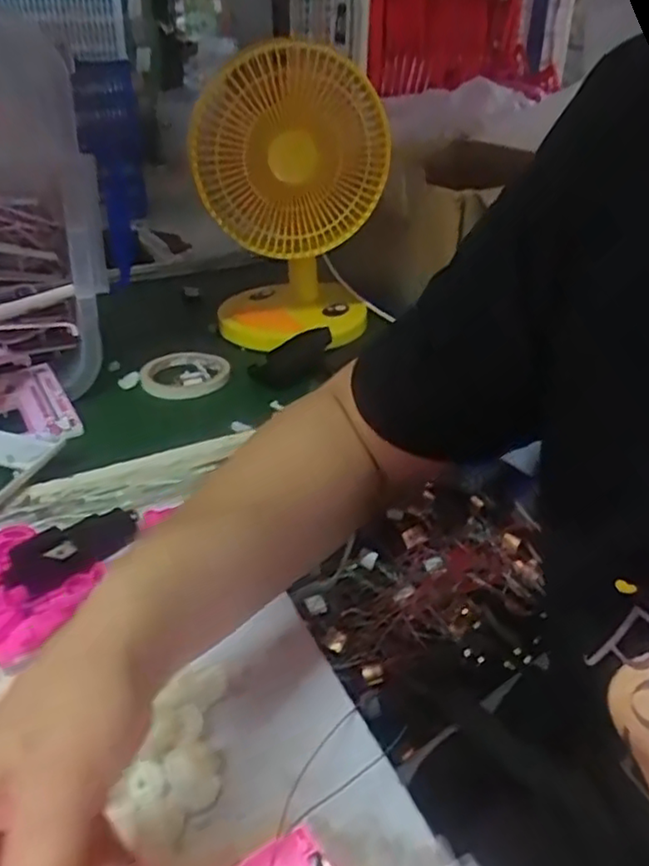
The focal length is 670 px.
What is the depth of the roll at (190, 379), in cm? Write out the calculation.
Edge pixels: (139, 375), (230, 375)
Actual size: about 10.4 cm
Apparent size = 230 - 139 = 91 px
Depth = focal length * actual size / apparent size = 670 * 10.4 / 91 = 76.6 cm
